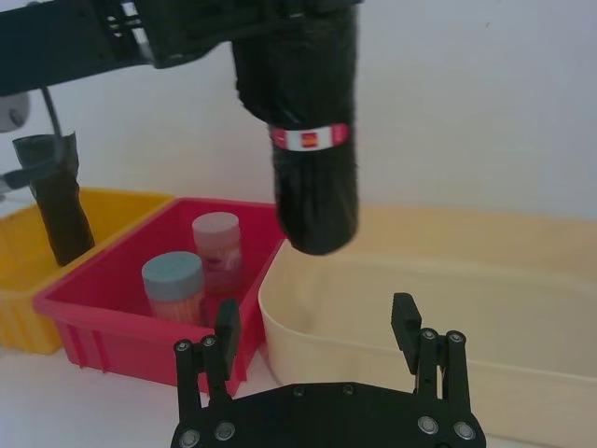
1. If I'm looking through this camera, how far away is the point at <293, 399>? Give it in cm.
10.9 centimeters
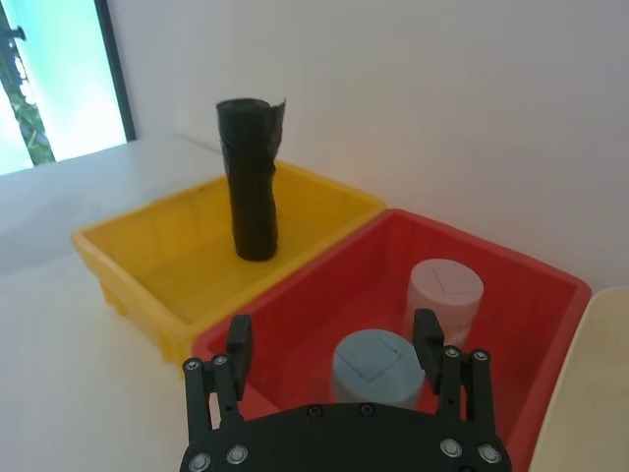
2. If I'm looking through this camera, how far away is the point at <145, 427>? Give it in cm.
26.4 centimeters
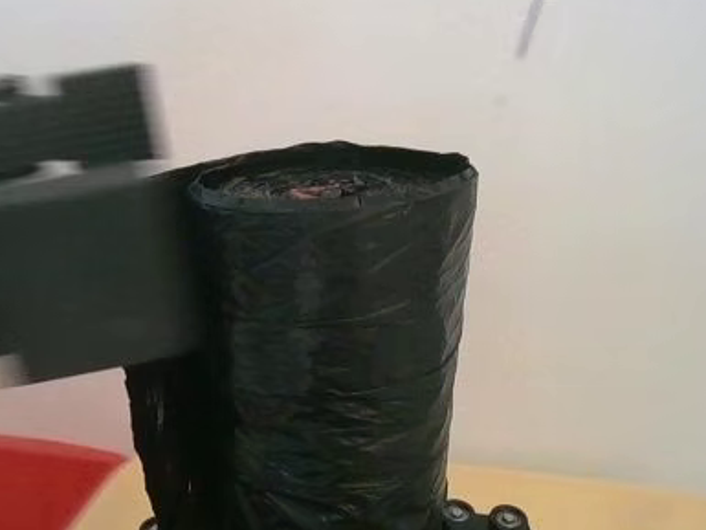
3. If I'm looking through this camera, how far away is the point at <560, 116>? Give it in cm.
41.4 centimeters
